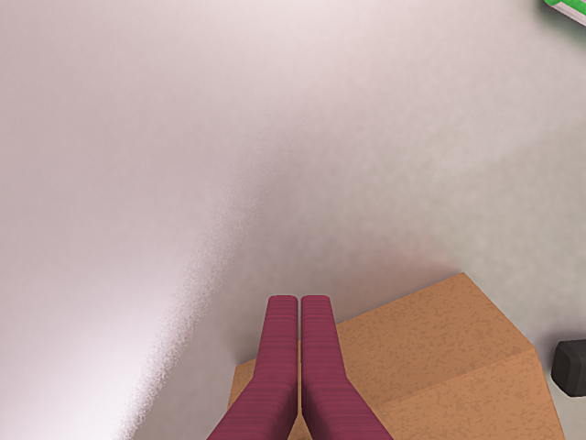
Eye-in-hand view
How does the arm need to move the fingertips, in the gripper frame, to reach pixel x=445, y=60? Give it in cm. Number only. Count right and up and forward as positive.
(+5.6, +7.3, +6.3)

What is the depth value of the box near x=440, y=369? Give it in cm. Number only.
12.8

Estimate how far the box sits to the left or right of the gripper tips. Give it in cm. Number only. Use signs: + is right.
+5.1

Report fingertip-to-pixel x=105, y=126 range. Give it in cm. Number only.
11.0

